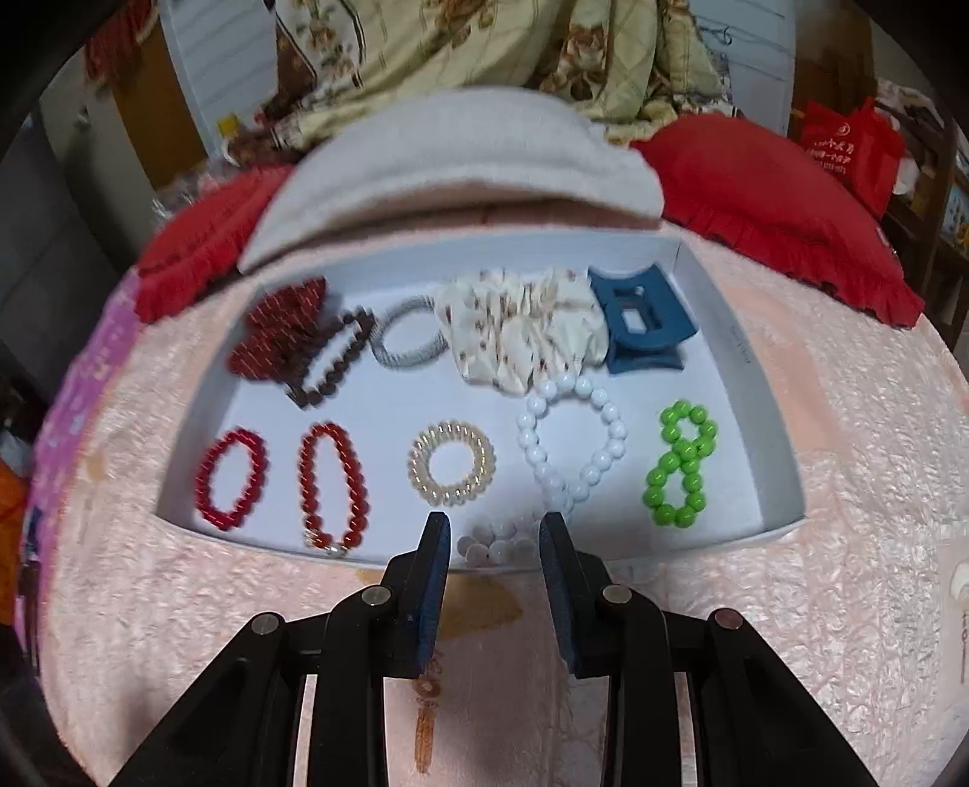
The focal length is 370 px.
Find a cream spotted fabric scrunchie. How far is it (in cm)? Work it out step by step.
Pixel: (513, 332)
Opposite edges: (452, 352), (594, 296)
Size in pixels = √((594 - 452)² + (352 - 296)²) = 153 px
Actual size ≈ 7.9 cm
Distance = focal length × actual size / size in pixels = 370 × 7.9 / 153 = 19.1 cm
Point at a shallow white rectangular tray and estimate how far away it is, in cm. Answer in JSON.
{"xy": [755, 493], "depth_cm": 14.9}
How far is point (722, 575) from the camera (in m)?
0.13
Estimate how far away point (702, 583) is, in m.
0.13
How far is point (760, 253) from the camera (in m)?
0.24
